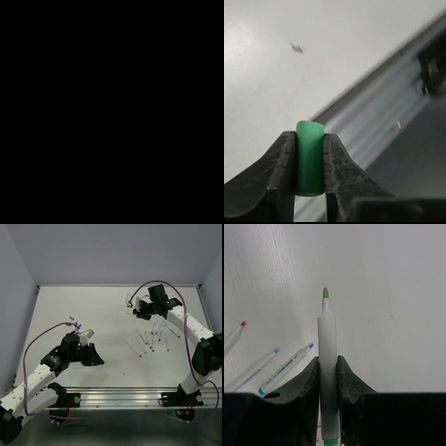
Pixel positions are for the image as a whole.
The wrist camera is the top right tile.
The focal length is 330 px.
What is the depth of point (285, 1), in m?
0.282
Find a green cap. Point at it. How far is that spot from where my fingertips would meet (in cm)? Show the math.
Where the fingertips would meet: pixel (310, 138), depth: about 14.9 cm
Green cap: pixel (311, 170), depth: about 12.9 cm
Ahead = object depth - fingertip depth = 12.9 - 14.9 = -2.0 cm
Right of the fingertips: about 0.1 cm
Down from the fingertips: about 1.0 cm
Total distance = sqrt(ahead^2 + right^2 + down^2) = sqrt((-2.0)^2 + 0.1^2 + 1.0^2) = 2.2 cm
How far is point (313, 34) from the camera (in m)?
0.311
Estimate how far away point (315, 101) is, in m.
0.327
